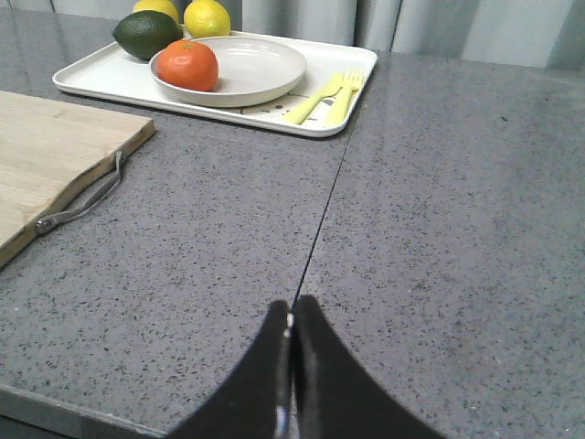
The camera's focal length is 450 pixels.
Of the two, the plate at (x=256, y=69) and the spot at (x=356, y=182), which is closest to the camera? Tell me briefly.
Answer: The closer one is the spot at (x=356, y=182).
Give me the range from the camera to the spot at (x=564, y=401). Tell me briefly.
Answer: 26.1 cm.
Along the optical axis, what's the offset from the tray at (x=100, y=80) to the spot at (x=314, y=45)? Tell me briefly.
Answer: About 10.5 cm further away.
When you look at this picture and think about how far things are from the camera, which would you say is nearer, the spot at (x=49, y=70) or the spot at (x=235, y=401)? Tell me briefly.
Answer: the spot at (x=235, y=401)
